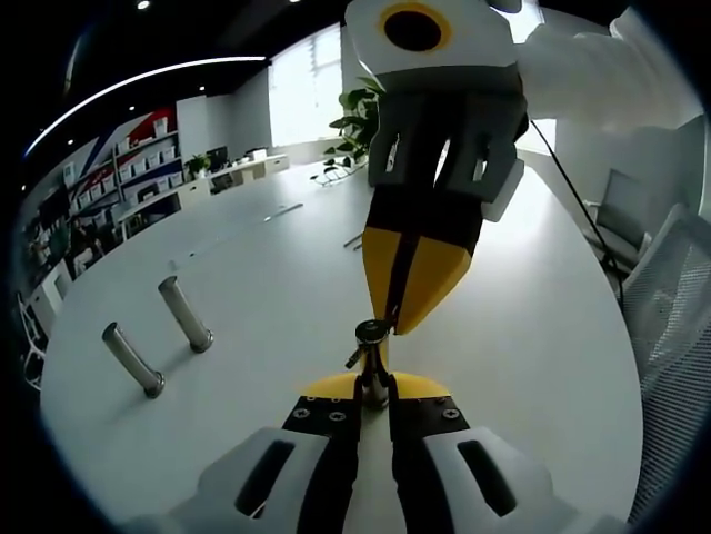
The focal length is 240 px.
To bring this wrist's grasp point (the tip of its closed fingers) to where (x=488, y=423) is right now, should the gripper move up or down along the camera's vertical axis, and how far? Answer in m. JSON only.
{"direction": "down", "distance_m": 0.030}

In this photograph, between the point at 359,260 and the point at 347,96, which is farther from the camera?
the point at 347,96

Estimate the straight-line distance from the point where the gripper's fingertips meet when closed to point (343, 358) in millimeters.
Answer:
46

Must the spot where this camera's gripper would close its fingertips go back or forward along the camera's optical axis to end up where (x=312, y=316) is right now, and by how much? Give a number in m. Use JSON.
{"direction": "forward", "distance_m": 0.077}

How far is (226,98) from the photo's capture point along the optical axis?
3610 mm

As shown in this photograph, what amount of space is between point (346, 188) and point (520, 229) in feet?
1.401

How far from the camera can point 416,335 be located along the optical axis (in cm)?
17.1

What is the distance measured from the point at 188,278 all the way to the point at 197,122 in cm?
576.5

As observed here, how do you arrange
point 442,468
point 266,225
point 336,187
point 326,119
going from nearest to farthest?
point 442,468, point 266,225, point 336,187, point 326,119

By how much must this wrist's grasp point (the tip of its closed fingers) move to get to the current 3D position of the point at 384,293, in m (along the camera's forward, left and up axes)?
(-0.009, -0.003, 0.049)

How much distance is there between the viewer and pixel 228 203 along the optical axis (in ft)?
1.988

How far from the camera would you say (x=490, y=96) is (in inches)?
3.11

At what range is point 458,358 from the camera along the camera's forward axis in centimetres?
14.9

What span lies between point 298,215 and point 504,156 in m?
0.395

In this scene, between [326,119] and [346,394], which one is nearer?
[346,394]

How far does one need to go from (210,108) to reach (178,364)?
6.135 m

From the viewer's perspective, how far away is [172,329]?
0.564ft

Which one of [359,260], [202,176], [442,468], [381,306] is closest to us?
[442,468]

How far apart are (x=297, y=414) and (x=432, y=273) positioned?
0.249ft

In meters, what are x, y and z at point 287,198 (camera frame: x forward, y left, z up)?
(0.543, 0.209, 0.184)

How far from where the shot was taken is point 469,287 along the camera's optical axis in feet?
0.708

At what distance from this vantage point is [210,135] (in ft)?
12.177

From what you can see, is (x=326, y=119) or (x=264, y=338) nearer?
(x=264, y=338)

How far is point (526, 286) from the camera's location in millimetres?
211

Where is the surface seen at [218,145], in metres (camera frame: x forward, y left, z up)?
(3.974, 3.495, 2.906)

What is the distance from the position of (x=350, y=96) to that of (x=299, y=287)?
0.709 metres

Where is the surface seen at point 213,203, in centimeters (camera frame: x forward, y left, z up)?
(65.0, 53.7, 23.6)
